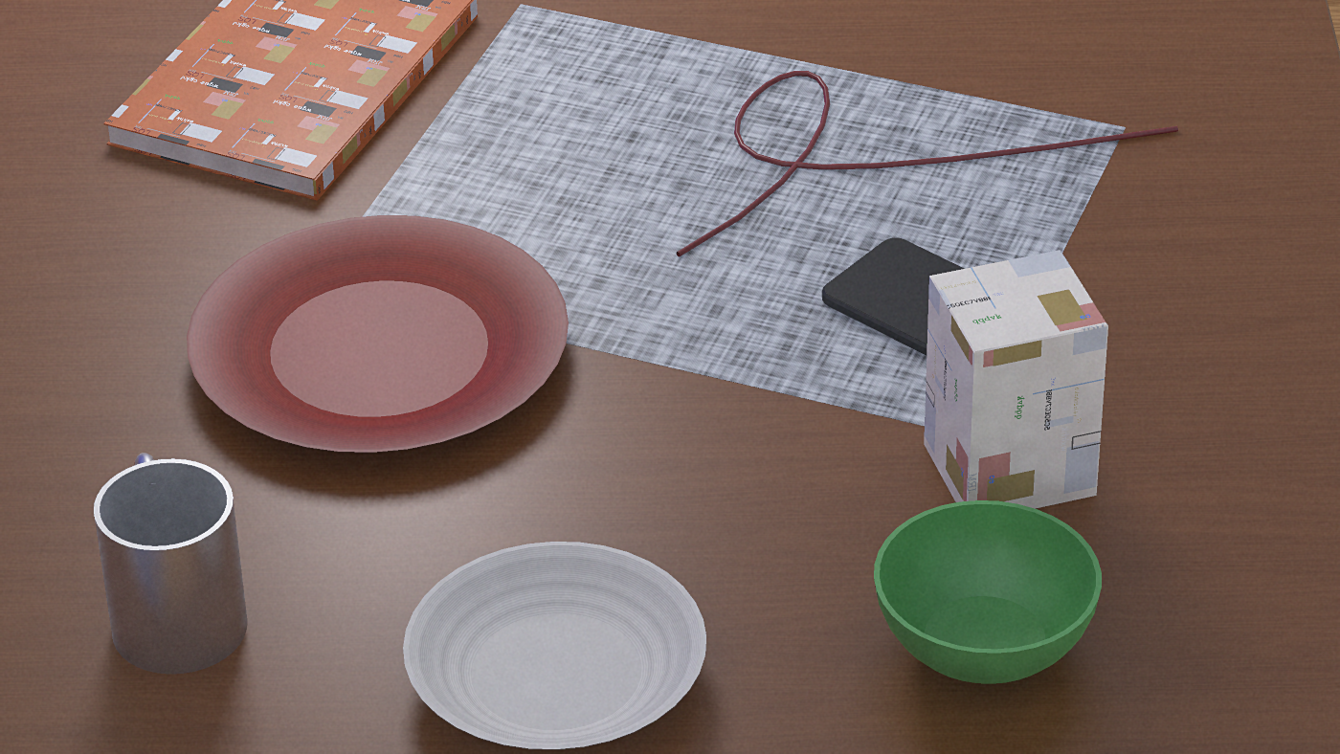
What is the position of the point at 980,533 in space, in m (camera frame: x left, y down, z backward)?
(-0.166, 0.084, -2.056)

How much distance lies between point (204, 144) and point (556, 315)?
11.17 inches

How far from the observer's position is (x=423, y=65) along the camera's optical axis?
96.36 inches

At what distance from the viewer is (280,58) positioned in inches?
96.23

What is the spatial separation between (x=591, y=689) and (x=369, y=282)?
37.7 centimetres

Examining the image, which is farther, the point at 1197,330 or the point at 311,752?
the point at 1197,330

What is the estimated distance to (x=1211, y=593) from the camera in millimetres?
2063

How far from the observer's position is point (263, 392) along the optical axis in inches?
86.37

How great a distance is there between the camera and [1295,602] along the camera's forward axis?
2.057 metres

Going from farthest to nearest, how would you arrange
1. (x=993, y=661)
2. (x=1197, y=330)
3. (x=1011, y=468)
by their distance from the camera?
(x=1197, y=330) > (x=1011, y=468) > (x=993, y=661)

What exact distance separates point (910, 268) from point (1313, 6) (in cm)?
39.7

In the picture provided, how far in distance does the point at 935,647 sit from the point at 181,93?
706mm

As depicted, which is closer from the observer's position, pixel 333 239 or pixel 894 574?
pixel 894 574

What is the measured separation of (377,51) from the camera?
96.42 inches

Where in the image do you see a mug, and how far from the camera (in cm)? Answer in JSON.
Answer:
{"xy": [170, 565], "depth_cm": 198.0}

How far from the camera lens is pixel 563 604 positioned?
6.746ft

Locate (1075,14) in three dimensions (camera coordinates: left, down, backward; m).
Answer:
(-0.264, -0.236, -2.497)

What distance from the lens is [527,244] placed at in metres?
2.315
